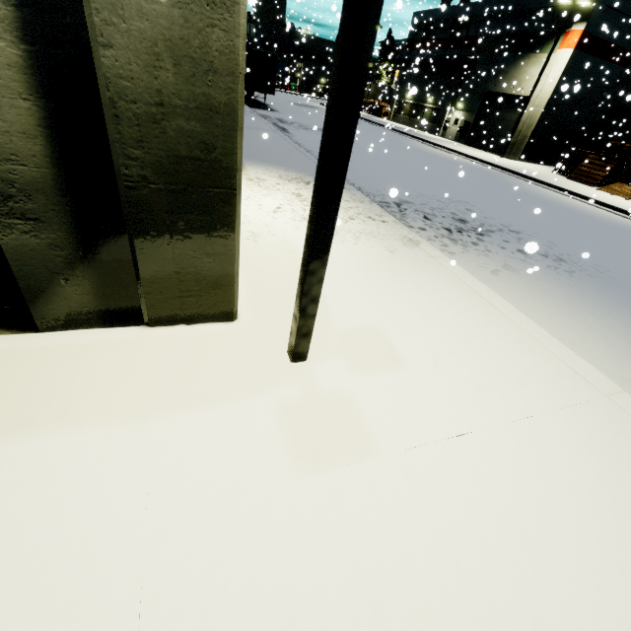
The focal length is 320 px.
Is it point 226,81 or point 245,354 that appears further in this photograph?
point 245,354

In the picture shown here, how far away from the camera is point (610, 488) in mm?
2826

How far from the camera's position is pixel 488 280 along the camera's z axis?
21.9ft

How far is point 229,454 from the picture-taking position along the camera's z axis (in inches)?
98.0

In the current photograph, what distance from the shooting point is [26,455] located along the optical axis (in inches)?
88.0

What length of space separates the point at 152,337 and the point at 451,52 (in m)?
43.4

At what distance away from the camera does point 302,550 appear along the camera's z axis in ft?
6.73

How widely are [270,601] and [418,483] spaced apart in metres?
1.35

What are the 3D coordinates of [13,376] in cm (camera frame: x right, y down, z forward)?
(-259, 52, 271)

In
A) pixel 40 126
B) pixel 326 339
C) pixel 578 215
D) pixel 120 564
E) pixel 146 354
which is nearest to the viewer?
pixel 120 564

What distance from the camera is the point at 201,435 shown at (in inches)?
101

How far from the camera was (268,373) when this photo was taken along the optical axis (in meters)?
3.22

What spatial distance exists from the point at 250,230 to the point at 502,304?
462 centimetres

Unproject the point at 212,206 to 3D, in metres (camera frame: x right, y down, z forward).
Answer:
(-0.94, -1.00, 2.89)

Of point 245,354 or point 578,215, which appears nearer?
point 245,354

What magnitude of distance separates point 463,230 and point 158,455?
31.2ft

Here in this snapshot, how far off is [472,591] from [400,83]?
50.8 m

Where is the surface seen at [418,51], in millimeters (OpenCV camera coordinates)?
(12124, -31034, 37125)

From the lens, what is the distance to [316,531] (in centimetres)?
215

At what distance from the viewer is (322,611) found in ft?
6.01

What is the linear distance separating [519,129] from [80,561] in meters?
35.6

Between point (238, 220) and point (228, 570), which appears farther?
point (238, 220)

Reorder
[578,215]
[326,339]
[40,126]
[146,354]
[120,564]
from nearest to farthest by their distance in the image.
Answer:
[120,564] < [40,126] < [146,354] < [326,339] < [578,215]
